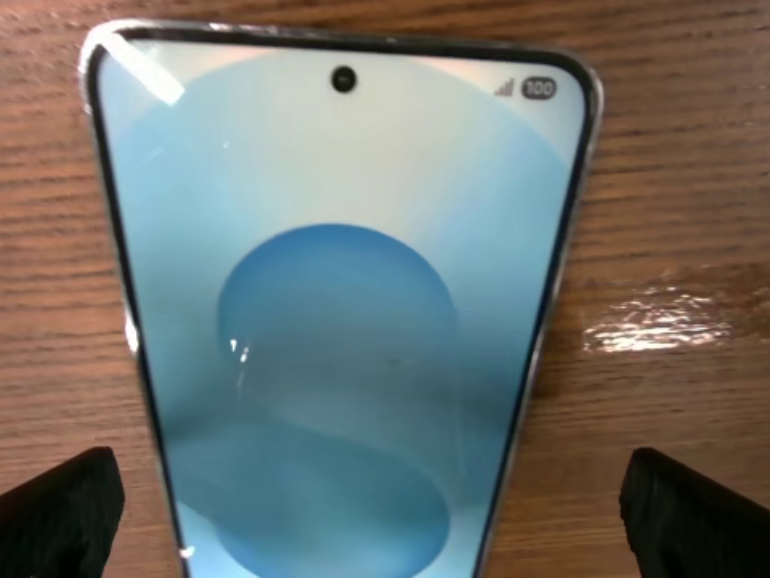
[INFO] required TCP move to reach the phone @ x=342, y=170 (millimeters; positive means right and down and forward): -5, -53, +11
